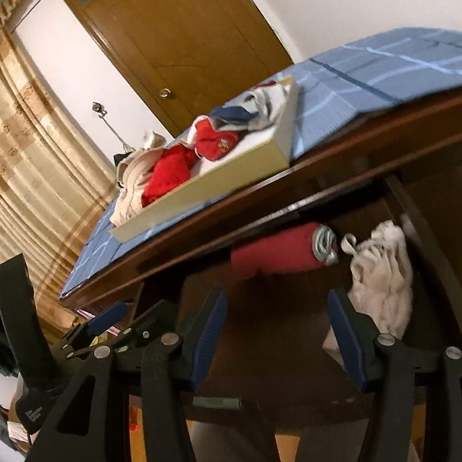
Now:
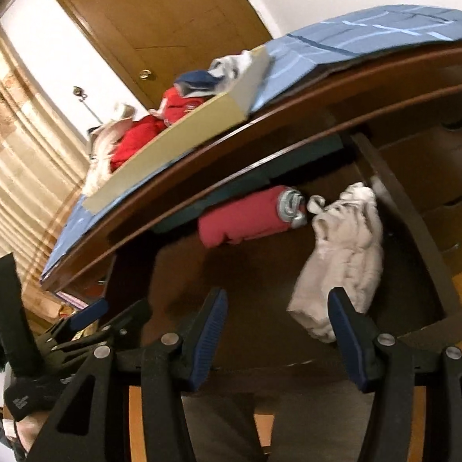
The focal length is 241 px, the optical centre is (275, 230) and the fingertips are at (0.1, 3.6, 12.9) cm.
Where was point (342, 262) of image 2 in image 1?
[377, 305]
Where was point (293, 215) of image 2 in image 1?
[327, 253]
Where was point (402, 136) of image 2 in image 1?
[428, 172]
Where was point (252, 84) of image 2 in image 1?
[290, 125]
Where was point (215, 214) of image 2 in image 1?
[248, 248]
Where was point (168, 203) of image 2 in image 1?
[202, 239]
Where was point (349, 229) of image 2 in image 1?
[384, 273]
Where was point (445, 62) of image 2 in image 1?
out of view
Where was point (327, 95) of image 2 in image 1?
[367, 143]
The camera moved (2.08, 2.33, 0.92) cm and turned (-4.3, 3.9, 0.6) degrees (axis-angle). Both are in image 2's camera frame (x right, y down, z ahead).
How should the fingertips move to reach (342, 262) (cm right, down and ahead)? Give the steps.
Match in image 1: (377, 305)
Lens distortion: too large to triangulate
Depth by eye ~ 18.6 cm
Right of the camera ~ 5.4 cm
Down from the camera ~ 2.6 cm
Offset = (right, down, depth) - fingertips = (5.4, 2.6, 18.6) - (0.1, 3.6, 12.9) = (5.3, -1.0, 5.7) cm
Between the fingers? no
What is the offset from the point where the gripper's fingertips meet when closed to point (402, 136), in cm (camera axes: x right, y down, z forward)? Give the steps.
Match in image 1: (428, 172)
Lens distortion: too large to triangulate
Depth by eye ~ 25.1 cm
Right of the camera ~ 15.5 cm
Down from the camera ~ -11.5 cm
Offset = (right, down, depth) - fingertips = (15.5, -11.5, 25.1) - (0.1, 3.6, 12.9) = (15.4, -15.1, 12.2) cm
Between the fingers? no
